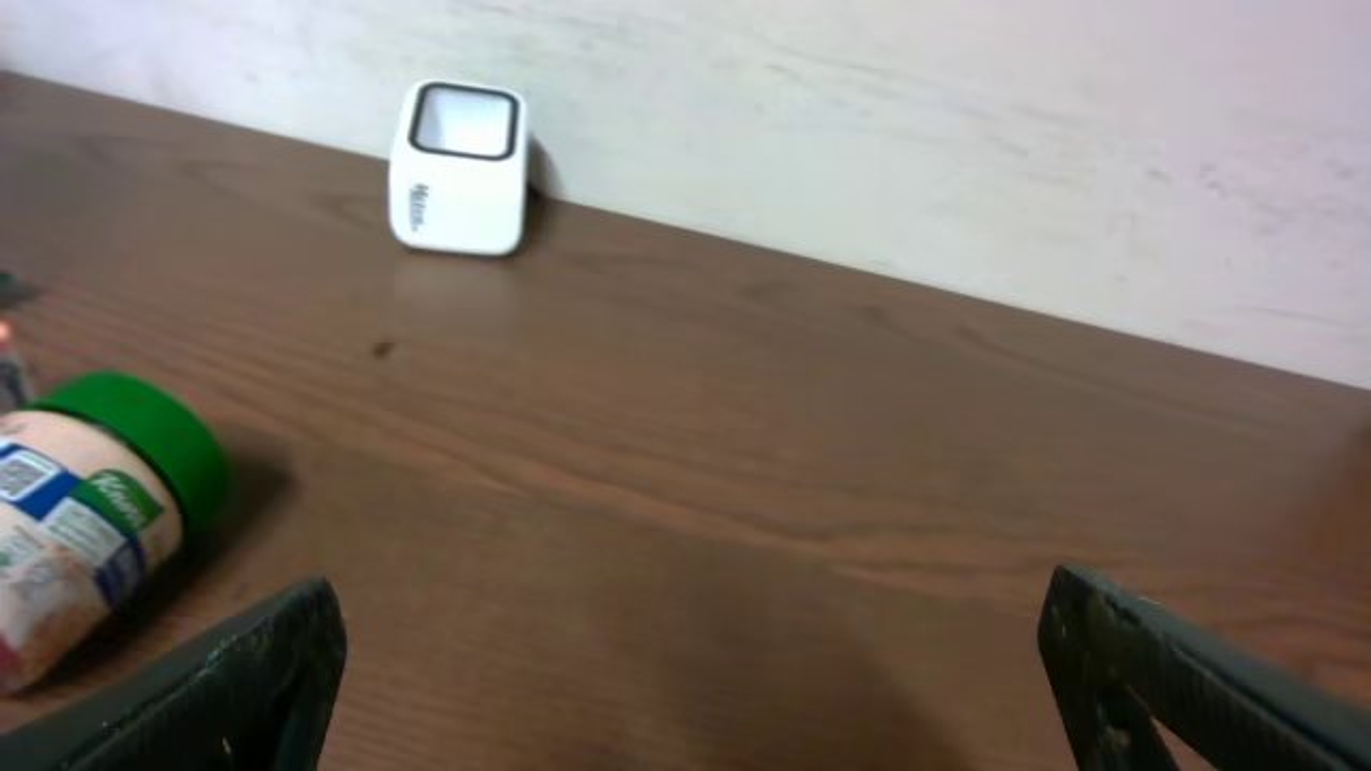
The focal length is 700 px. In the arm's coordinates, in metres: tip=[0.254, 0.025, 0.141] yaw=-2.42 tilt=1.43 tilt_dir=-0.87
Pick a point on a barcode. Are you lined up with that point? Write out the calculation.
Barcode: pixel (39, 467)
Where the gripper would land if lowered vertically: below the picture
Gap right in the picture ≈ -0.177 m
Gap up in the picture ≈ 0.093 m
Picture right, in the arm's axes = (cos(yaw), sin(yaw)) = (cos(-2.42), sin(-2.42)) = (-0.751, -0.661)
Picture up, in the arm's axes = (-sin(yaw), cos(yaw)) = (0.661, -0.751)
Move = gap right · picture right + gap up · picture up = -0.177 · (-0.751, -0.661) + 0.093 · (0.661, -0.751) = (0.194, 0.047) m
New position = tip + move = (0.254, 0.025) + (0.194, 0.047) = (0.448, 0.072) m
Distance to move = √(0.194² + 0.047²) = 0.200 m
Lined up (within 0.02 m)? 0.200 ≥ 0.02, so no
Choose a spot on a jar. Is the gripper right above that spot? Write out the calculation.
Jar: pixel (112, 459)
Where the gripper would land if lowered vertically: below the picture
Gap right in the picture ≈ -0.166 m
Gap up in the picture ≈ 0.105 m
Picture right, in the arm's axes = (cos(yaw), sin(yaw)) = (cos(-2.42), sin(-2.42)) = (-0.751, -0.661)
Picture up, in the arm's axes = (-sin(yaw), cos(yaw)) = (0.661, -0.751)
Move = gap right · picture right + gap up · picture up = -0.166 · (-0.751, -0.661) + 0.105 · (0.661, -0.751) = (0.194, 0.031) m
New position = tip + move = (0.254, 0.025) + (0.194, 0.031) = (0.448, 0.056) m
Distance to move = √(0.194² + 0.031²) = 0.196 m
Lined up (within 0.02 m)? 0.196 ≥ 0.02, so no
